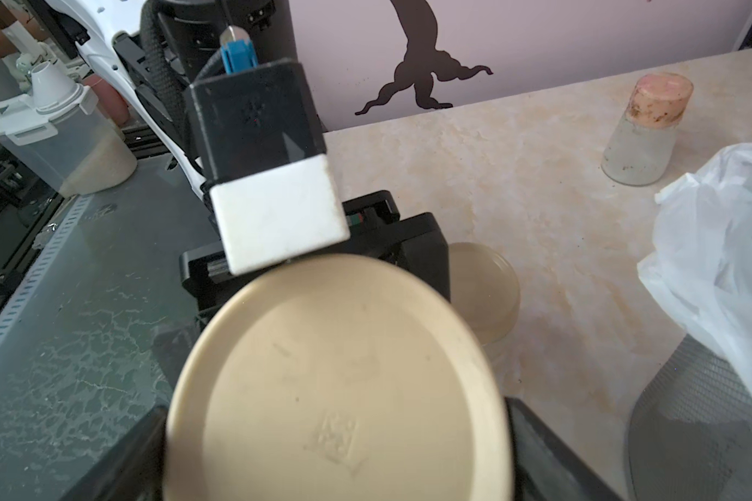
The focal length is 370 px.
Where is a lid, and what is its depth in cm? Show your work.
Position in the image: (338, 443)
Opposite edges: (171, 405), (504, 405)
Apparent size = 504 − 171 = 333 px
Physical size ≈ 7.6 cm
Depth = focal length × physical size ÷ apparent size = 370 × 7.6 ÷ 333 = 8.4 cm
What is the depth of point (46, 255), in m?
0.653
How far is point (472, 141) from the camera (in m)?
0.575
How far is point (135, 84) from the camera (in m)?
0.313
